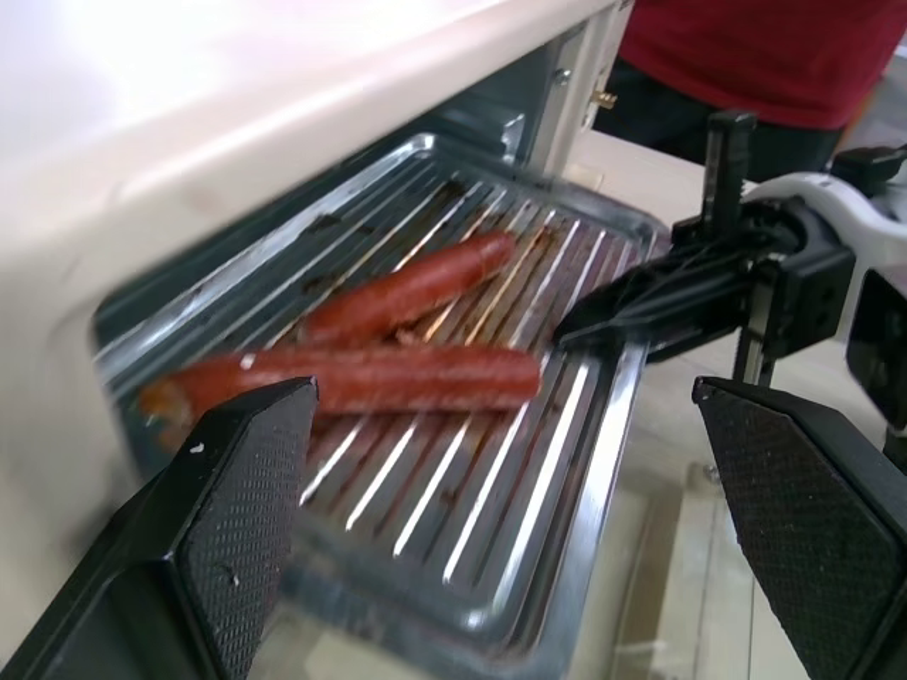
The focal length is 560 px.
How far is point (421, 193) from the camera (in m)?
0.28
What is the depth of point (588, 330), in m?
0.19
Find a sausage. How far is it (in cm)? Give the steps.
Pixel: (357, 318)
Endpoints: (396, 272), (416, 317)
Size in the image = √((416 − 396)² + (317 − 272)²) = 49 px
Physical size ≈ 1.8 cm
Distance from the camera = focal length × physical size / size in the image = 560 × 1.8 / 49 = 20.6 cm
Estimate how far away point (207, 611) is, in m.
0.06
